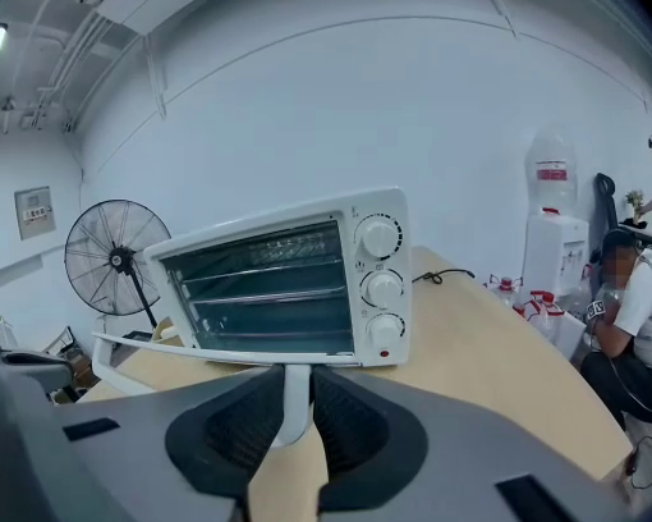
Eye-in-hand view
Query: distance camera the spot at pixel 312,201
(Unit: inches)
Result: The depth is 8.5 inches.
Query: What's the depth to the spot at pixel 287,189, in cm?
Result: I'd estimate 102.8 centimeters.
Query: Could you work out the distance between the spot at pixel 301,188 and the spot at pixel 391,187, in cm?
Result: My estimate is 89.7 centimeters.
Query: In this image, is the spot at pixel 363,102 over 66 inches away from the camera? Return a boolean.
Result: false
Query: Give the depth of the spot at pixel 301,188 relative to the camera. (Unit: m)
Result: 1.019 meters from the camera.
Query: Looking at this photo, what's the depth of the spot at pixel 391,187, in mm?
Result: About 205 millimeters.
